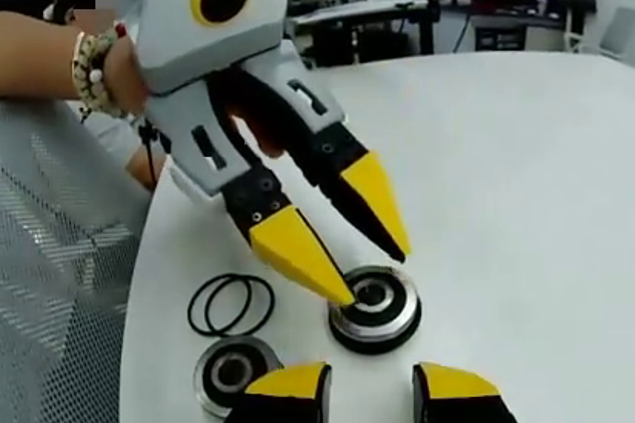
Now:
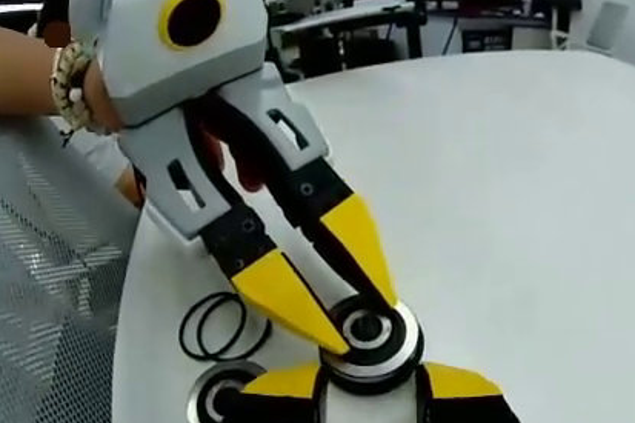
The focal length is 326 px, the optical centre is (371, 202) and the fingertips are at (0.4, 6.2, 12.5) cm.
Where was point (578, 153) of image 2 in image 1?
[581, 156]
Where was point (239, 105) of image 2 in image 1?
[261, 76]
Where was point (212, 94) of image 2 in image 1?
[235, 67]
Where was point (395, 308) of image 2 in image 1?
[400, 275]
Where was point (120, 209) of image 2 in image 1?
[131, 191]
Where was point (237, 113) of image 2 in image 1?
[259, 83]
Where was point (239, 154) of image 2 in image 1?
[257, 125]
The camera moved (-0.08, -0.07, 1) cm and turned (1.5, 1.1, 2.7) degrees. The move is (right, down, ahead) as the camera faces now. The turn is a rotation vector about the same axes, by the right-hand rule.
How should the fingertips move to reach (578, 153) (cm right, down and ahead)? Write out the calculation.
Same point in image 1: (581, 156)
Lens distortion: too large to triangulate
Depth ≈ 26.5 cm
Right of the camera ≈ 20.0 cm
Down from the camera ≈ -4.8 cm
From the fingertips = (right, down, depth) − fingertips = (20.0, -4.8, 26.5) − (0.4, 6.2, 12.5) = (19.6, -11.0, 14.0) cm
Between the fingers? no
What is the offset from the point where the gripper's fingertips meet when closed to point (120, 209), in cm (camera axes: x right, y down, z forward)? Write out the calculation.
Same point in image 1: (131, 191)
Lens distortion: too large to triangulate
Depth ≈ 23.8 cm
Right of the camera ≈ -23.4 cm
Down from the camera ≈ 0.7 cm
From the fingertips = (right, down, depth) − fingertips = (-23.4, 0.7, 23.8) − (0.4, 6.2, 12.5) = (-23.8, -5.5, 11.3) cm
Between the fingers? no
